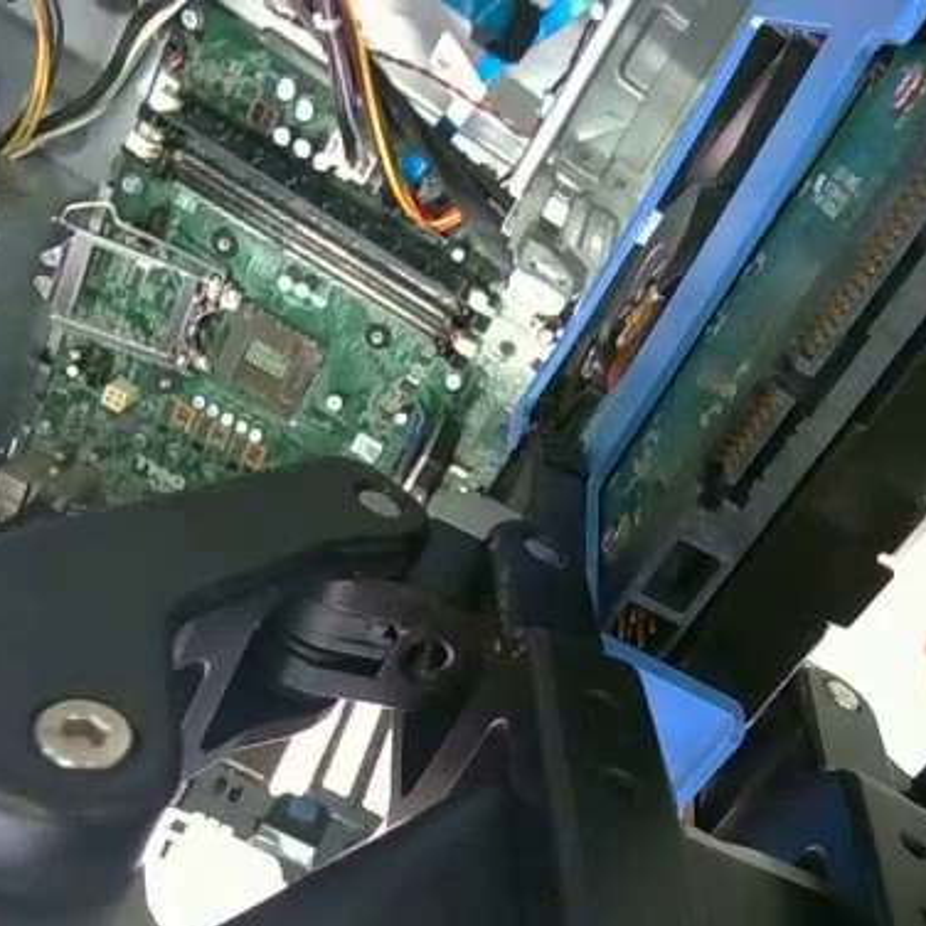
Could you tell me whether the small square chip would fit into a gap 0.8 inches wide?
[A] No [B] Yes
A
